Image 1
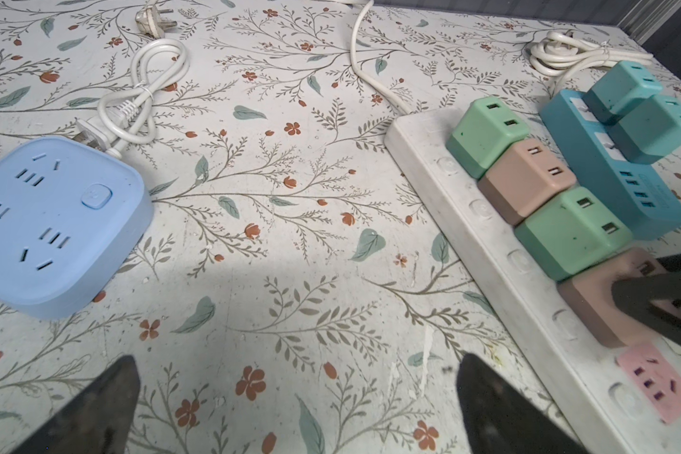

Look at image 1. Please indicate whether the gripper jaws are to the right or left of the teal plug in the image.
left
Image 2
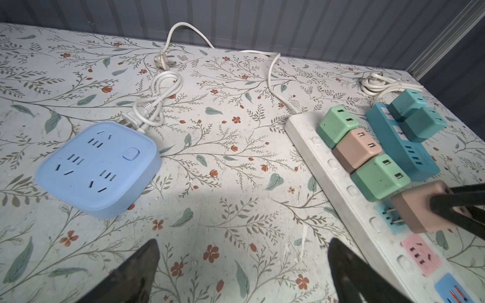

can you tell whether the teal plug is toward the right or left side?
right
